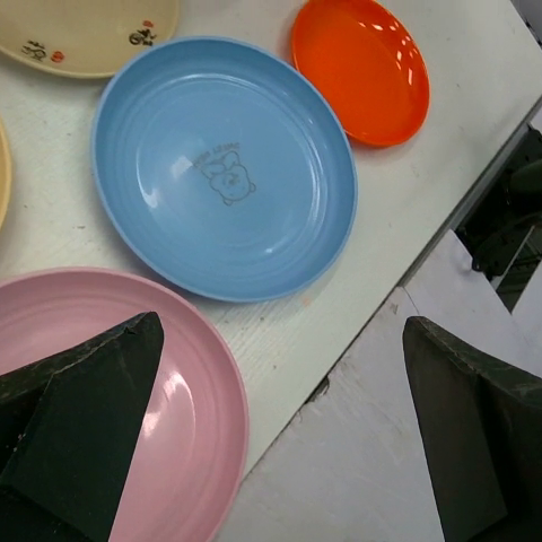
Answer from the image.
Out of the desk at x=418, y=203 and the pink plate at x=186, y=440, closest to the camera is the pink plate.
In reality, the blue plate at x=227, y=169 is 20 cm wide.
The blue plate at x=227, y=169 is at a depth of 34 cm.
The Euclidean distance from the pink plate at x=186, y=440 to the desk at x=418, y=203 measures 30 cm.
